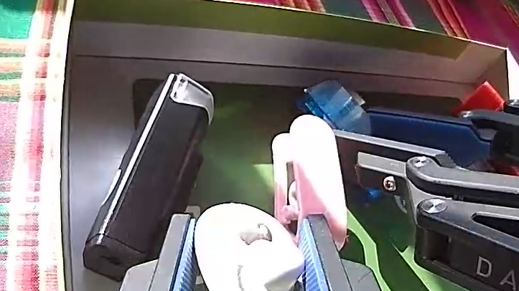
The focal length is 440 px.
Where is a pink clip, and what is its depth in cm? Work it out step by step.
Pixel: (308, 171)
Edges: (275, 183), (342, 181)
Size in pixels = √((342 − 275)² + (183 − 181)²) = 67 px
True size ≈ 2.3 cm
Depth = focal length × true size / size in pixels = 440 × 2.3 / 67 = 15.1 cm
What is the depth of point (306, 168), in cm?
14.5
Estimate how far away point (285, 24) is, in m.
0.185
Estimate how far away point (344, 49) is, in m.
0.204
